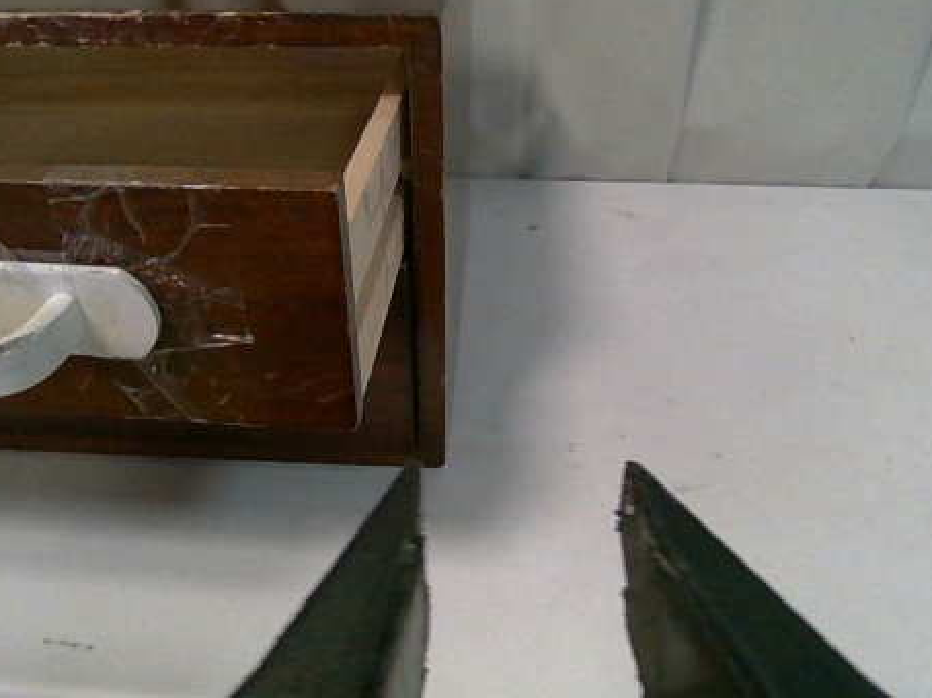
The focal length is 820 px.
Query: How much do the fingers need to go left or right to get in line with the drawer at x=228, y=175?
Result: left by 0.060m
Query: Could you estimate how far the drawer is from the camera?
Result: about 0.204m
